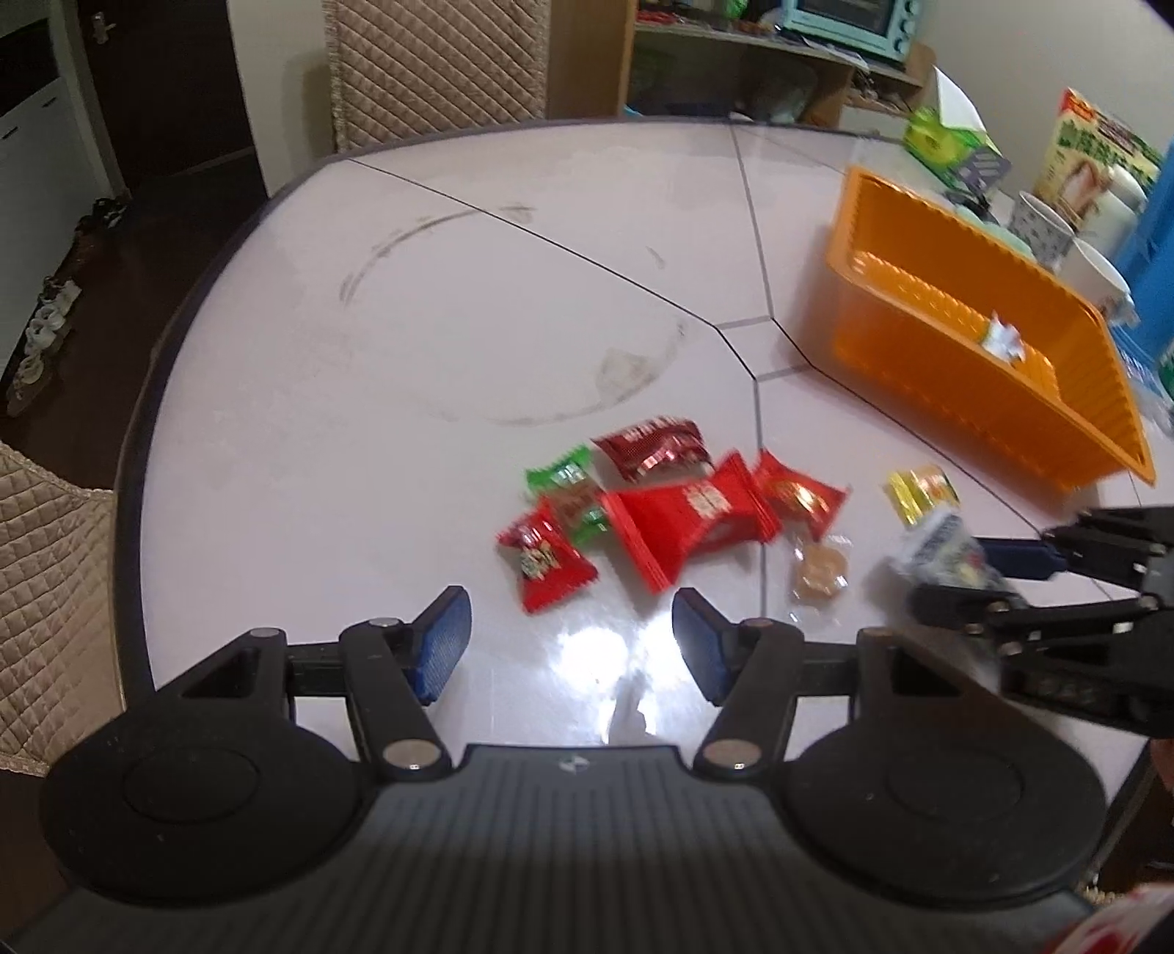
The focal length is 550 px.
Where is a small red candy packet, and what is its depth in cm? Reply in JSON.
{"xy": [552, 564], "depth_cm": 20.7}
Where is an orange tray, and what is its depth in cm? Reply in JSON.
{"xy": [927, 279], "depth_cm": 37.3}
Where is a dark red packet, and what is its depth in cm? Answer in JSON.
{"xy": [650, 445], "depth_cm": 24.3}
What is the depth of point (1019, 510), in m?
0.253
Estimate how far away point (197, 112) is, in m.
1.725
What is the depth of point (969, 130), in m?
0.494
